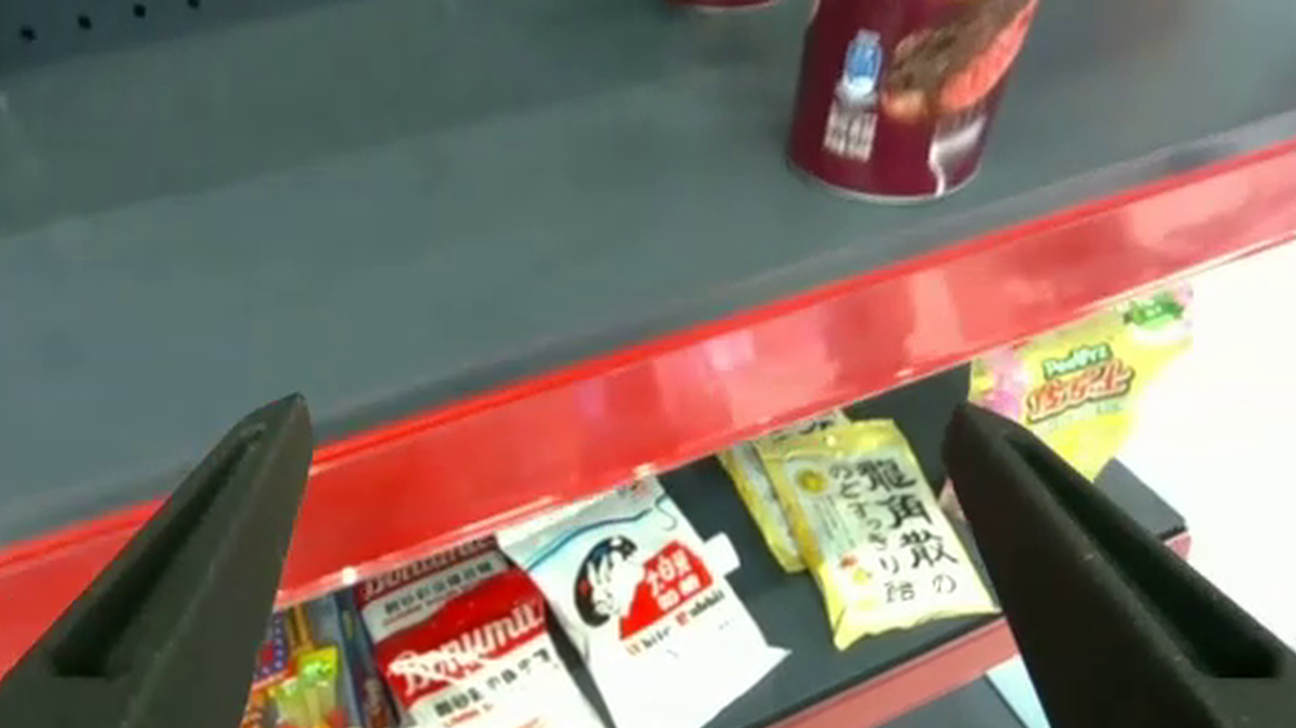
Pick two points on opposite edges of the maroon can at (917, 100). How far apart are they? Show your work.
Physical span: about 5.9 cm
Opposite edges: (796, 100), (997, 100)
Span in the image = 997 - 796 = 201 px
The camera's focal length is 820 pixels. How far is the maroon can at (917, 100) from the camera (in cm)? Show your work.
Depth = focal length * physical span / span in the image = 820 * 5.9 / 201 = 24.1 cm
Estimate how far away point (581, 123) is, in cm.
32.1
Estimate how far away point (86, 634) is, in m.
0.09
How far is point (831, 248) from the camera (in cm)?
25.3
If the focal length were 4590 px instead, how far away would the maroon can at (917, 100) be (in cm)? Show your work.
Depth = focal length * physical span / span in the image = 4590 * 5.9 / 201 = 134.7 cm
